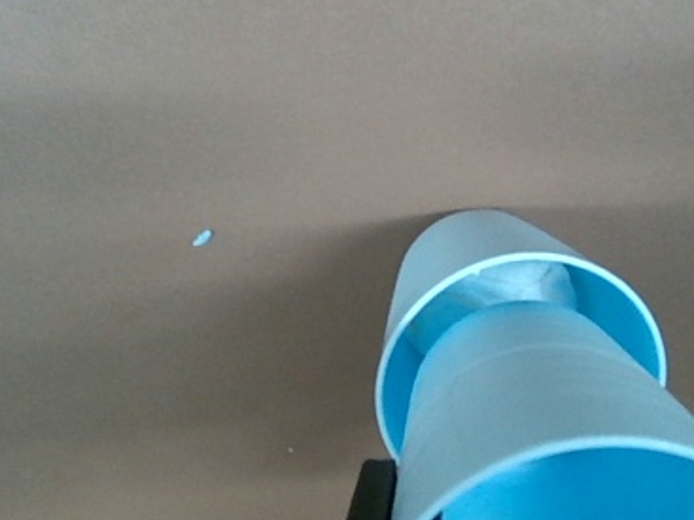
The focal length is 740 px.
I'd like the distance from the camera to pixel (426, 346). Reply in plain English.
The photo places pixel (426, 346) at a depth of 0.238 meters.
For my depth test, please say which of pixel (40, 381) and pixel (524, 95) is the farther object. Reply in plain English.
In terms of distance to the camera, between pixel (40, 381) and pixel (524, 95) the larger belongs to pixel (40, 381).
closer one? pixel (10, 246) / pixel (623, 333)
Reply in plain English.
Comparing pixel (10, 246) with pixel (623, 333), the nearer to the camera is pixel (623, 333).
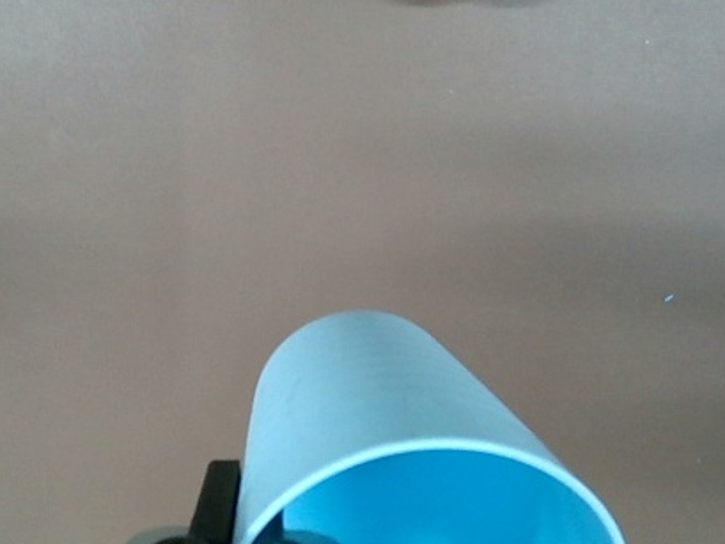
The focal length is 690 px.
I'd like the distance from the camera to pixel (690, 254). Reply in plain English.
The photo places pixel (690, 254) at a depth of 0.571 meters.
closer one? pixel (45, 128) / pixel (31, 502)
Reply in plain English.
Comparing pixel (45, 128) with pixel (31, 502), the nearer to the camera is pixel (45, 128).
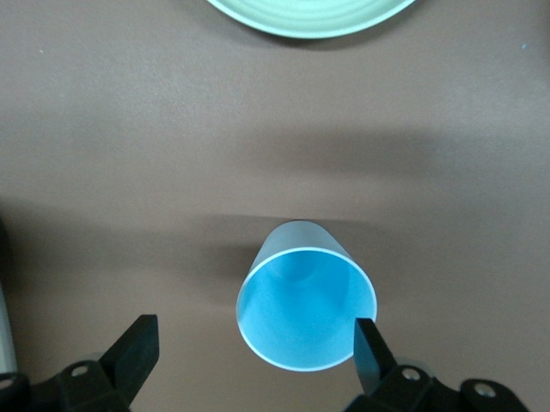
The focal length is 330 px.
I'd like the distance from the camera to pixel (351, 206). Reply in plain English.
The photo places pixel (351, 206) at a depth of 0.250 meters.
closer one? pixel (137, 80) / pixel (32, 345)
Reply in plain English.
Comparing pixel (137, 80) with pixel (32, 345), the nearer to the camera is pixel (137, 80).
